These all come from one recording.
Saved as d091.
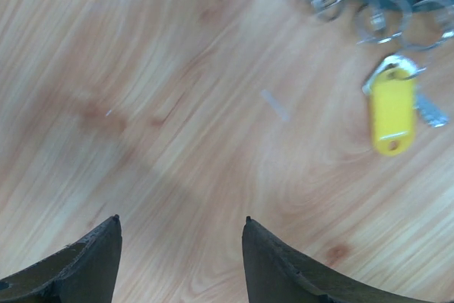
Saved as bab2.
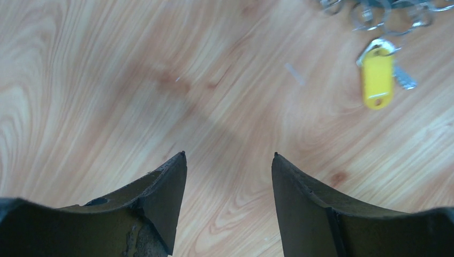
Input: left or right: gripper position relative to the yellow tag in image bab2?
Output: left
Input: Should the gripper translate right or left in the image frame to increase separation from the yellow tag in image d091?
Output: left
